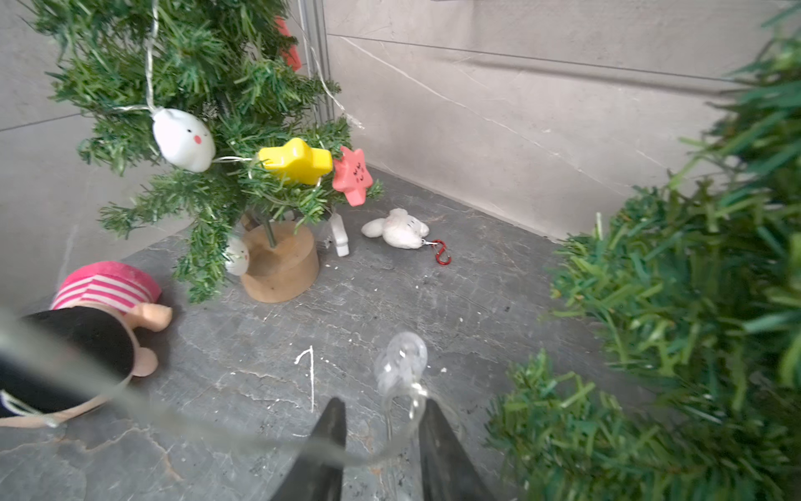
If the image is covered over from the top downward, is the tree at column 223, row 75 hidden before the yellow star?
Yes
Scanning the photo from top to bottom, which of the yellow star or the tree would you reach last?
The yellow star
